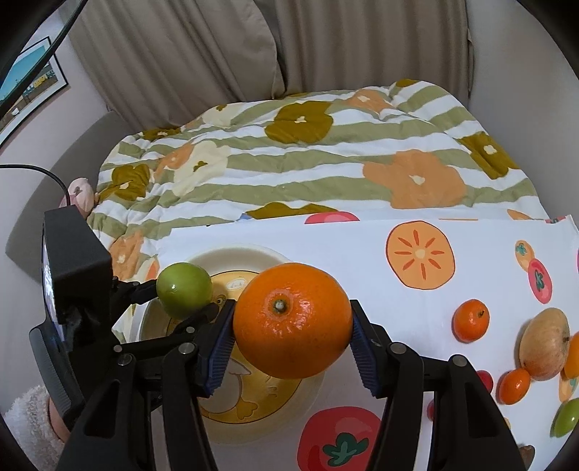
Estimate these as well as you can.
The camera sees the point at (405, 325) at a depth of 174mm.
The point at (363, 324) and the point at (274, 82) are 1060mm apart.
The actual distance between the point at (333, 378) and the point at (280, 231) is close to 176mm.
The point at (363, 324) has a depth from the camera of 91mm.
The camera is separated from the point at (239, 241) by 276mm.
